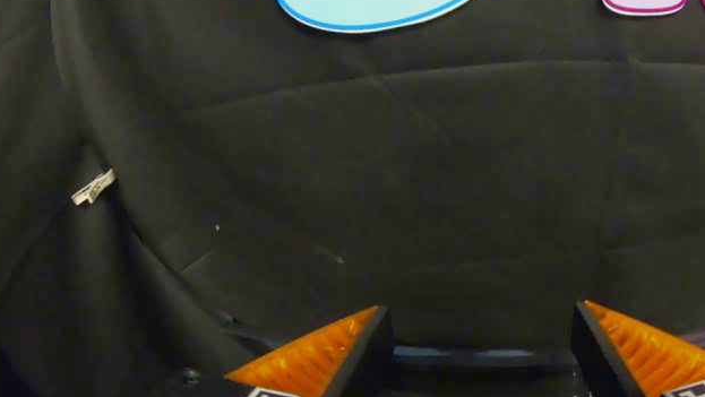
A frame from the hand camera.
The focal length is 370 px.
Along the viewing direction, how far away is the spot at <703, 207>?

The spot at <703, 207> sits about 0.390 meters away.

Along the viewing direction, how far away is the spot at <266, 214>?

The spot at <266, 214> sits about 0.629 meters away.

Along the viewing direction, how far away is the spot at <251, 310>?

The spot at <251, 310> sits about 0.882 meters away.

Along the viewing direction, how far away is the spot at <460, 152>?

The spot at <460, 152> sits about 0.457 meters away.

